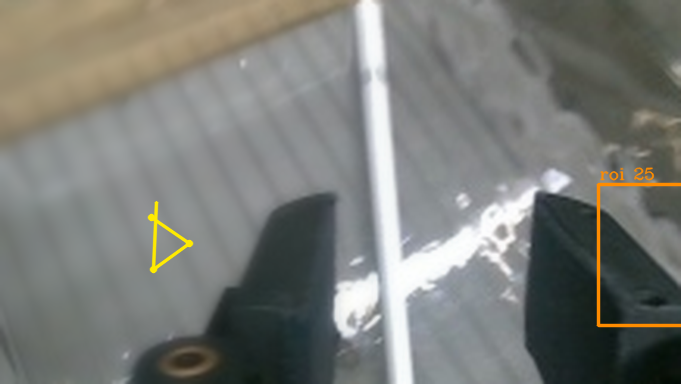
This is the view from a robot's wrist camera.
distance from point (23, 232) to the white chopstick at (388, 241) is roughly 4.1 inches
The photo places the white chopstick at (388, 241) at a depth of 7.6 inches.
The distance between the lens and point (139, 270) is 7.5 inches.
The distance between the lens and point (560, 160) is 7.8 inches.
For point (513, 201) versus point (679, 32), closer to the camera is point (679, 32).
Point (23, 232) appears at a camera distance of 7.7 inches.
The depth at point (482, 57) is 8.4 inches.
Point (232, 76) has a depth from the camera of 8.6 inches.
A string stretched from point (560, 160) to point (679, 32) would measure 2.0 inches.
